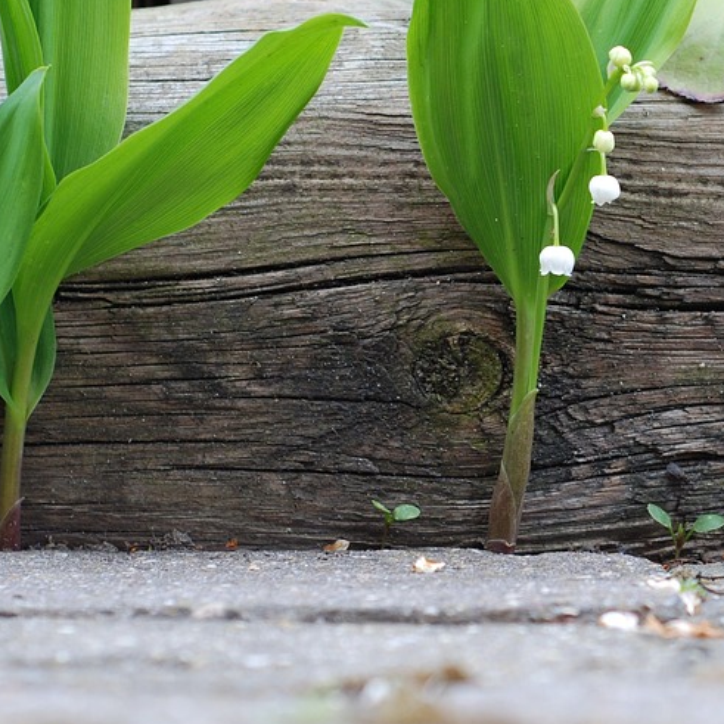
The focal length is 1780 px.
Operator: How wide does the hand have to open to take the leaf stem @ (518, 429)?
Robot: 0.3 in
Operator: Give an estimate of the distance between the lily of the valley plant @ (541, 64) and the leaf stem @ (518, 429).
Robot: 3.5 in
Operator: Estimate the physical length of the leaf stem @ (518, 429) from the picture.
Robot: 2.4 in
